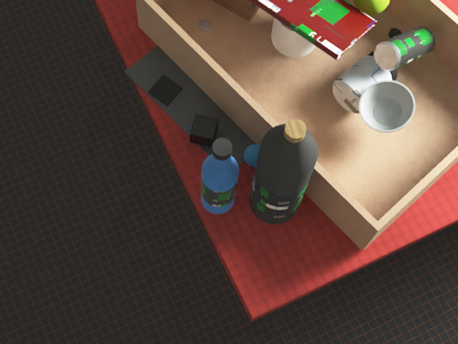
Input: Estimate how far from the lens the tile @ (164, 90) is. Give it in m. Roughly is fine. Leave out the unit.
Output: 1.4
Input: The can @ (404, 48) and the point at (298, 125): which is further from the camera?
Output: can @ (404, 48)
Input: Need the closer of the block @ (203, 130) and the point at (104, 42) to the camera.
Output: block @ (203, 130)
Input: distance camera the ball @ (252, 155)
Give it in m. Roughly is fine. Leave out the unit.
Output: 1.4
